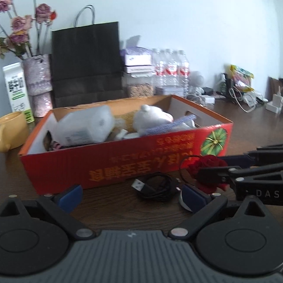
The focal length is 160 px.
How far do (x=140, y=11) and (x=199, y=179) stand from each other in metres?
0.703

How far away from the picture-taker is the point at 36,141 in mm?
220

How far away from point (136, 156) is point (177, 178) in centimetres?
6.4

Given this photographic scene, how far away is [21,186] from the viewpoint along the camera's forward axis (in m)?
0.211

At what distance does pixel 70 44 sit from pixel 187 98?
50.8 centimetres

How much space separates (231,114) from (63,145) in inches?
21.46

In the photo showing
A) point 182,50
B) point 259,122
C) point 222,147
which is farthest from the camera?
point 182,50

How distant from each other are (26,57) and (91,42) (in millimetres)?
256

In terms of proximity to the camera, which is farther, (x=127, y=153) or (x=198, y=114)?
(x=198, y=114)

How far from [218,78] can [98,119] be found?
0.786 meters

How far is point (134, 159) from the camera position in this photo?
0.212 m

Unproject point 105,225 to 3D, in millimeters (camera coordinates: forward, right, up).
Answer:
(163, -39, -95)

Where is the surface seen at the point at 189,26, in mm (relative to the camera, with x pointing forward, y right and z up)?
(612, 236, 545)

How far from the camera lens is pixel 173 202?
0.638ft

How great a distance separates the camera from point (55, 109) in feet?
1.156

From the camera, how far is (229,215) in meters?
0.080

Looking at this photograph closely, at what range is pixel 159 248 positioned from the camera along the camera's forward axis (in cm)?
4.9

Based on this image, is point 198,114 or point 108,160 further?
point 198,114

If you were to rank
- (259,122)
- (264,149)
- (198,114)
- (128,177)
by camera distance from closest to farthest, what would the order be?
(264,149)
(128,177)
(198,114)
(259,122)

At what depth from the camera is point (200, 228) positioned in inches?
2.46

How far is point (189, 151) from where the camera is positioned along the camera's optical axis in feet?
0.782

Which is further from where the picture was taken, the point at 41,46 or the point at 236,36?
the point at 236,36

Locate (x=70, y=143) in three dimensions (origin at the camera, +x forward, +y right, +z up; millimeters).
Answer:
(235, -110, -3)
